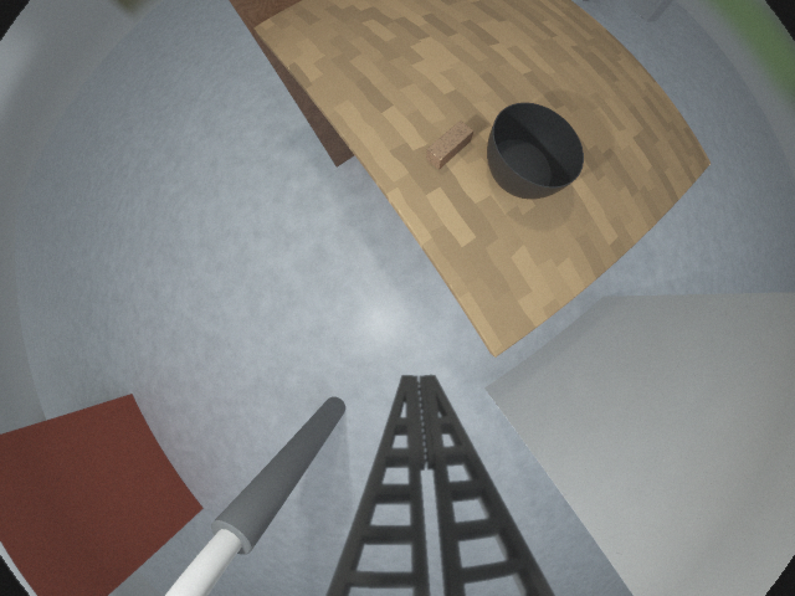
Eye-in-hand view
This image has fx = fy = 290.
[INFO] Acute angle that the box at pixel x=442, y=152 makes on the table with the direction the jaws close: 46°
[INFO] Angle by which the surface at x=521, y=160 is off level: 0°
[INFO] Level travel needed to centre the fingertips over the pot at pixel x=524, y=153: 245 mm
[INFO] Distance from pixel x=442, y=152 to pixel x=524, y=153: 116 mm
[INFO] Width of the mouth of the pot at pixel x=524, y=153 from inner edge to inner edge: 108 mm
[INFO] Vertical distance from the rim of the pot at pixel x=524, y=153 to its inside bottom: 70 mm
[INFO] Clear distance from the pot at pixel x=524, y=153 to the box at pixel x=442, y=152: 23 mm
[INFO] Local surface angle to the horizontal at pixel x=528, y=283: 0°
